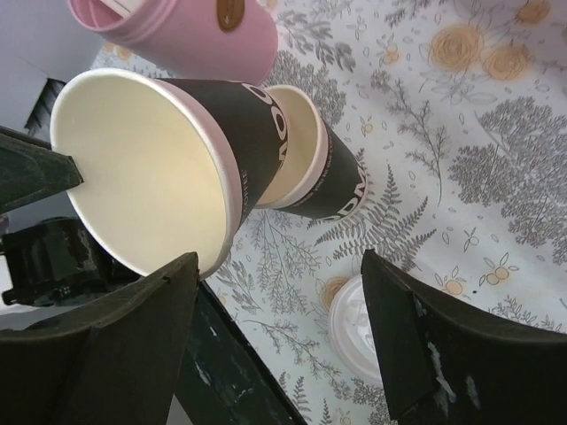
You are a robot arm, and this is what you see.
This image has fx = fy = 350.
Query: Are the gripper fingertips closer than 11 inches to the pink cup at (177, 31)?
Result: Yes
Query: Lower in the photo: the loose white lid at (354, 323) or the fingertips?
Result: In the photo, the loose white lid at (354, 323) appears lower than the fingertips.
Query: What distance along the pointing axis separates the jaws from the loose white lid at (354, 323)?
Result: Looks like 4.0 centimetres.
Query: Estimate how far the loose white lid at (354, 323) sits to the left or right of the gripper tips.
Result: Approximately 6.2 centimetres to the right.
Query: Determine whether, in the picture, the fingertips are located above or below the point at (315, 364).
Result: The fingertips appear above the point at (315, 364) in the picture.
